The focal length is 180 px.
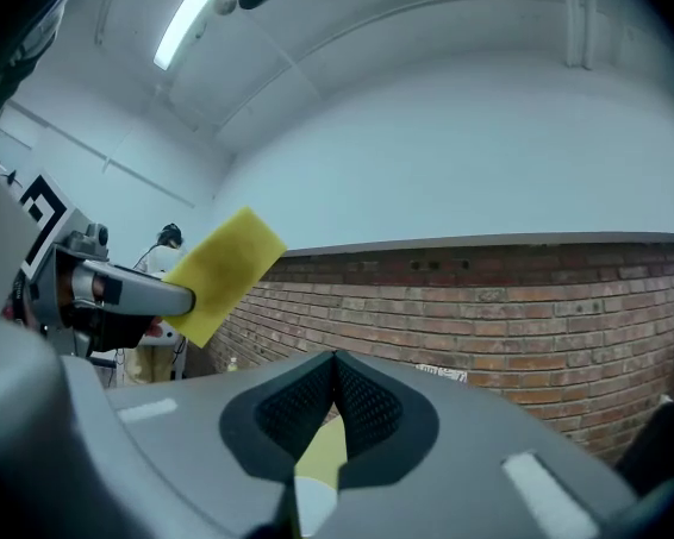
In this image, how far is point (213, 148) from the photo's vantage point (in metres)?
1.975

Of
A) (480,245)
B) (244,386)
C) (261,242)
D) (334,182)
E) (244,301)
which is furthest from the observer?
(244,301)

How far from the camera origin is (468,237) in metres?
0.497

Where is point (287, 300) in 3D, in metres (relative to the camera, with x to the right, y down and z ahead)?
(-0.278, 0.175, 0.988)

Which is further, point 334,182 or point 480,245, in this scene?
point 334,182

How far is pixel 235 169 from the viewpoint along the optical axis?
198.2 centimetres

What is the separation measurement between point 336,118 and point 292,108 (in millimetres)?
882

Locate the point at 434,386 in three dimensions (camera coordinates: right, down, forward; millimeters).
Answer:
(44, 53, 67)

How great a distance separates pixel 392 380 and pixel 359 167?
93.7 centimetres

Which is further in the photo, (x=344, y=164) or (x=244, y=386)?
(x=344, y=164)

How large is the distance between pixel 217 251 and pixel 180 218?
2.455 m

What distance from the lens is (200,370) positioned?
1.336m

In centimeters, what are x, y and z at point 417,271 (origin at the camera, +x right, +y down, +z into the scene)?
(31.5, 1.0, 67.3)

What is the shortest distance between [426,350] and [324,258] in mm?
632

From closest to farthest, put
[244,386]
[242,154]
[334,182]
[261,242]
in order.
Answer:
1. [244,386]
2. [261,242]
3. [334,182]
4. [242,154]

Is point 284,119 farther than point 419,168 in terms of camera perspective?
Yes

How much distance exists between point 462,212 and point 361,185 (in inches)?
17.66

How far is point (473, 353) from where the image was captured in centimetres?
48.8

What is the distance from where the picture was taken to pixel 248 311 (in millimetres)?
1154

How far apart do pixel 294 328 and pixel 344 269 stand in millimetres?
405

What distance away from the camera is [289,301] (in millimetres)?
978

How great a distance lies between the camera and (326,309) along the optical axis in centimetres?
83.8

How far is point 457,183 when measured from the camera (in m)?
0.544
